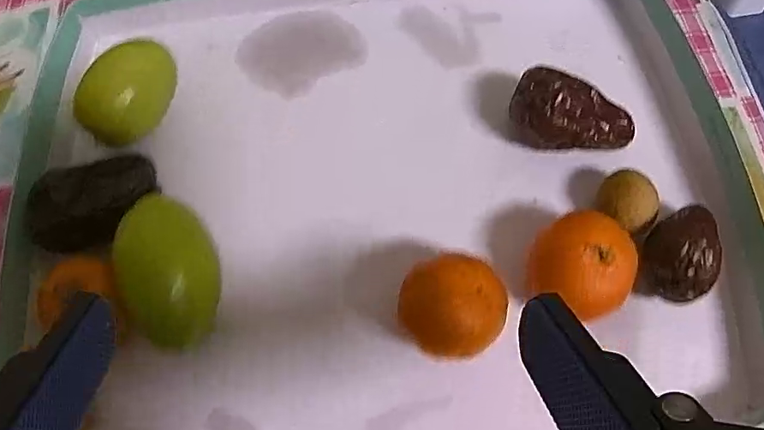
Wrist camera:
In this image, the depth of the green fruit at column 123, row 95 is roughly 19.8 cm.
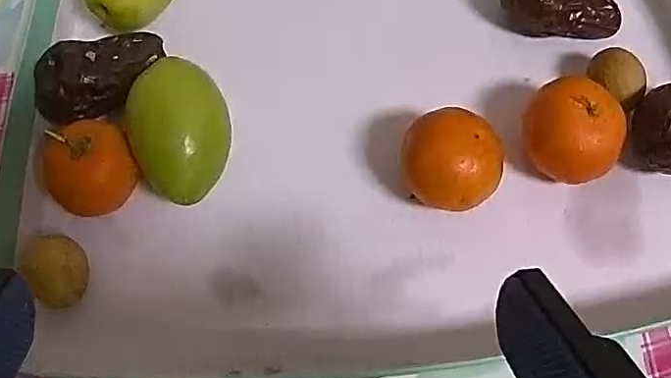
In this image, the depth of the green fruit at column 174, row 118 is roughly 20.2 cm.
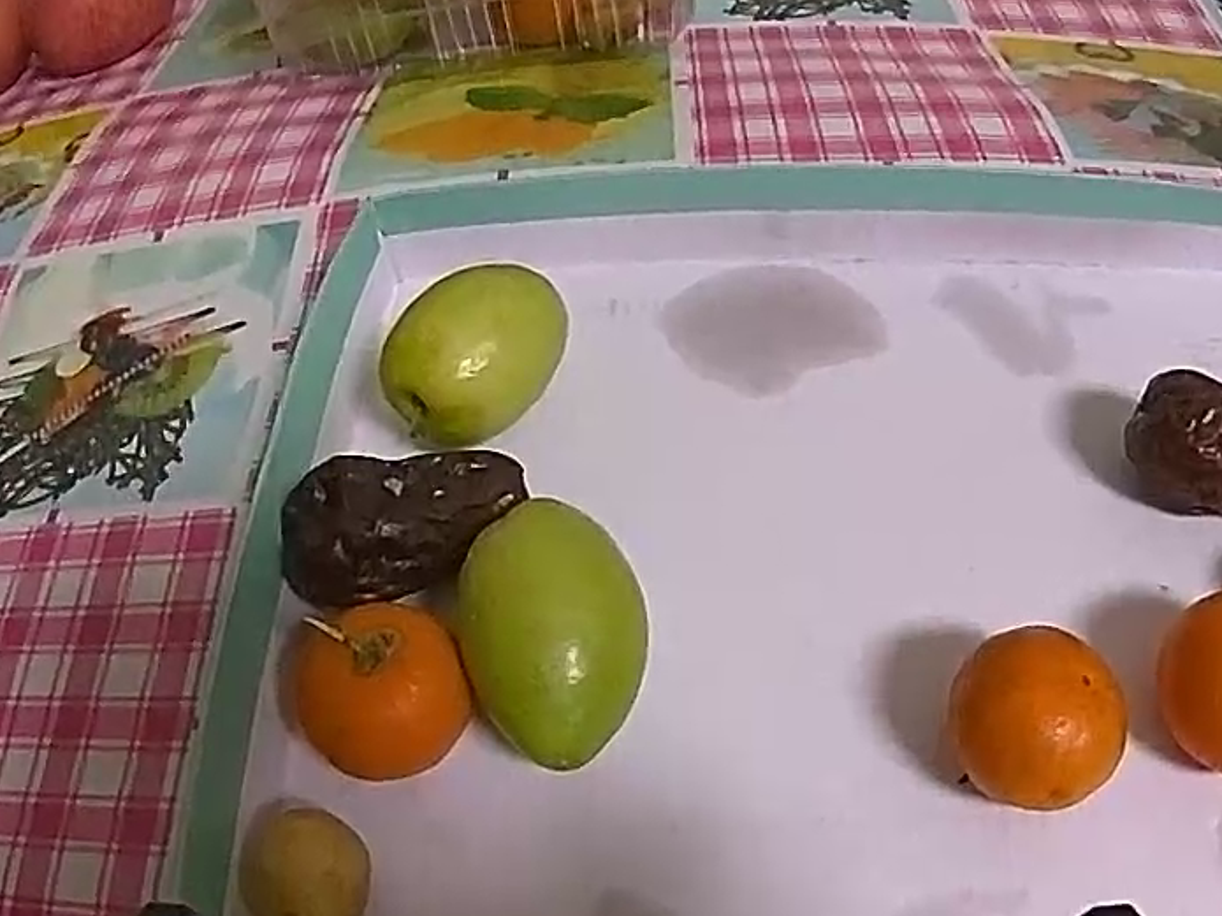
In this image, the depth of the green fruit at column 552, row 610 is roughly 20.0 cm.
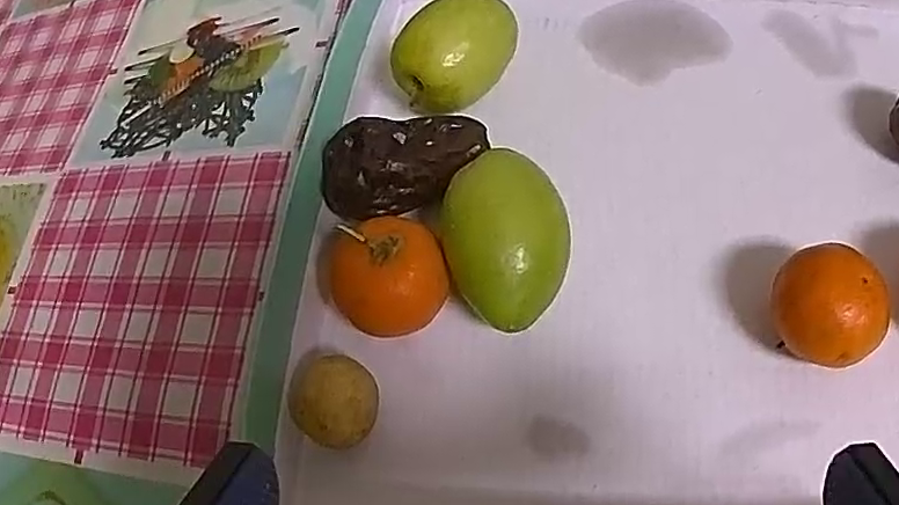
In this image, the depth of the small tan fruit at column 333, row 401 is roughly 18.5 cm.
